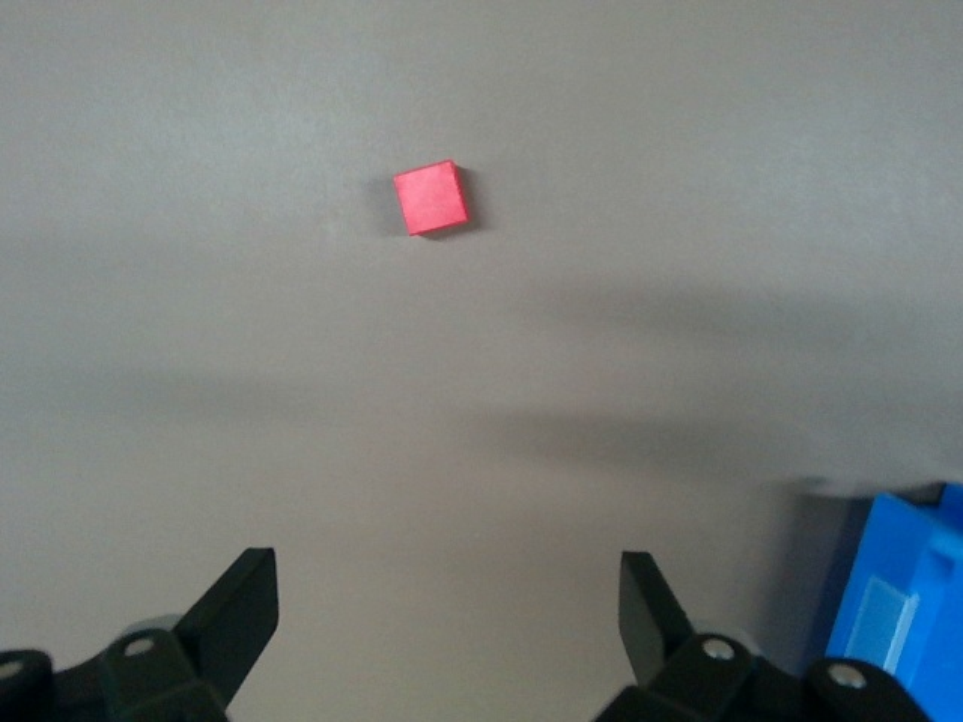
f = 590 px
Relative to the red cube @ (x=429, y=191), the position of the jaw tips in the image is lower.
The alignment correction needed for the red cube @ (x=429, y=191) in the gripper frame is 2cm left and 14cm up.
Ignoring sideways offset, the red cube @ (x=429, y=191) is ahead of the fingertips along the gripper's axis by 15cm.
